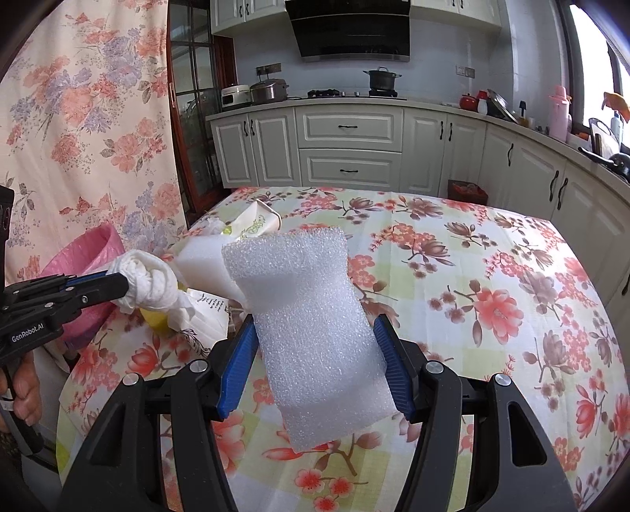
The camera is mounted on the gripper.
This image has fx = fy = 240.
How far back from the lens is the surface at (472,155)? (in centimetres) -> 128.2cm
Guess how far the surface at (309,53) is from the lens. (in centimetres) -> 147.0cm
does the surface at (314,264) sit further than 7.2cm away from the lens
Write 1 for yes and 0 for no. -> 1
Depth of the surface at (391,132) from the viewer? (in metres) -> 1.388m
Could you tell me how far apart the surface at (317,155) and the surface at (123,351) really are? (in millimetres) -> 1679mm
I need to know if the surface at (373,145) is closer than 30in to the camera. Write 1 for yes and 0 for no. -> 0
